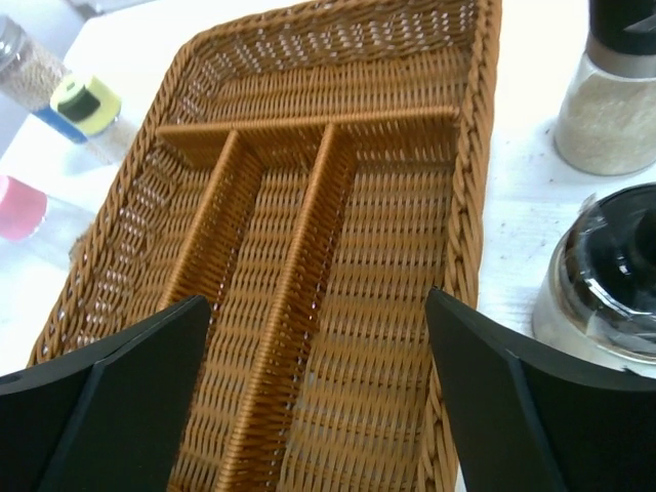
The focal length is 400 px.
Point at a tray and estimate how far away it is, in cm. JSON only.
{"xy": [329, 210], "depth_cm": 27.6}
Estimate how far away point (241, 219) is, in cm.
32.4
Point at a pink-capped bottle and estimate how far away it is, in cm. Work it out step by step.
Position in the image: (39, 222)
Opposite edges: (21, 248), (47, 196)
Apparent size = sqrt((47 - 21)^2 + (248 - 196)^2) = 58 px
Actual size: about 5.0 cm
Depth = focal length * actual size / apparent size = 400 * 5.0 / 58 = 34.5 cm
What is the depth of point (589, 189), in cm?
25.3
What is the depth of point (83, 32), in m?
0.647
